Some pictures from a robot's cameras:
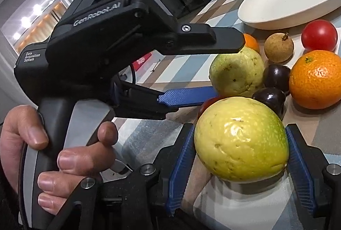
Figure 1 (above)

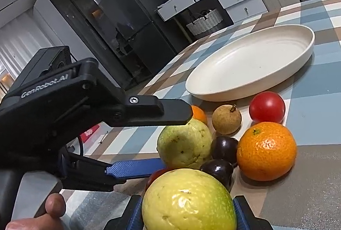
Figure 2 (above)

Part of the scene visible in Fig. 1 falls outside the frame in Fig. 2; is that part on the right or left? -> left
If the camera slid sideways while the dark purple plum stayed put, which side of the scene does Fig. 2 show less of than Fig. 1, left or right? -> left
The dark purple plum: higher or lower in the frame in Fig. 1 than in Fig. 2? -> higher
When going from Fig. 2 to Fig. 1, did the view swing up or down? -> down
